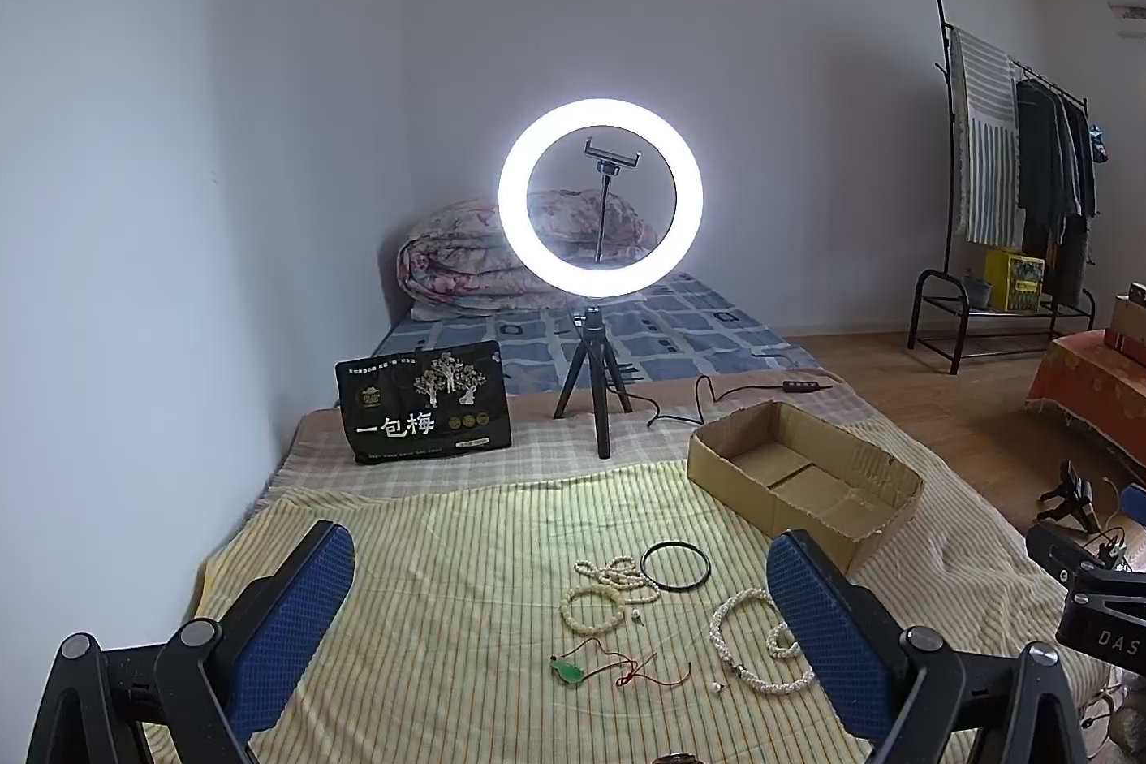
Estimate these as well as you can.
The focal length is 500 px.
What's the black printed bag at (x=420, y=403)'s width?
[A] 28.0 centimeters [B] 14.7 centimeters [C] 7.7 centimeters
[B]
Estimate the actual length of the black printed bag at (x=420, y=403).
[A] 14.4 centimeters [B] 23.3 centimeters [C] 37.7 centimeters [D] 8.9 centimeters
[B]
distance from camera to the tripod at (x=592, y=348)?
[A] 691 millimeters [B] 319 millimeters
[A]
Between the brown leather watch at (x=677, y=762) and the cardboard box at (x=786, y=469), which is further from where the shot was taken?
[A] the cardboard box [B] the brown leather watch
[A]
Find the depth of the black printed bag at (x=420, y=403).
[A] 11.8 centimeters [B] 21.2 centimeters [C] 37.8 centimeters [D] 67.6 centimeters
[D]
